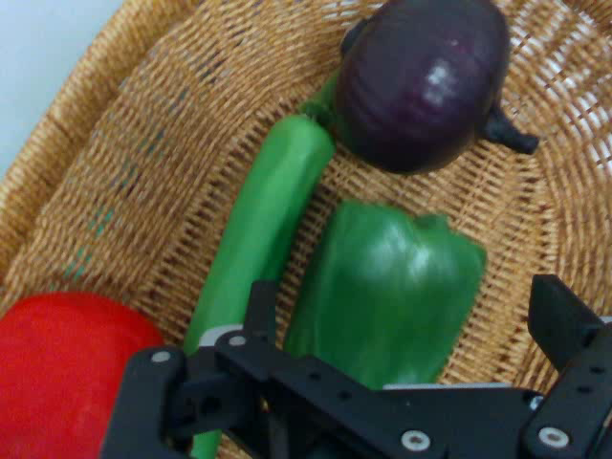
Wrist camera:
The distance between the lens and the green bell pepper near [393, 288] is 20.6 cm.
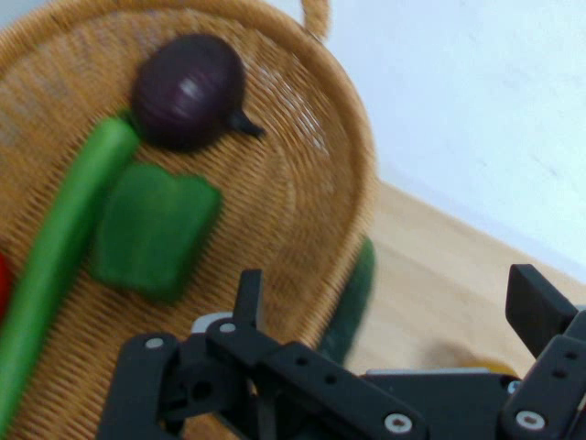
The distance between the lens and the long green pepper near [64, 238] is 34.6 cm.
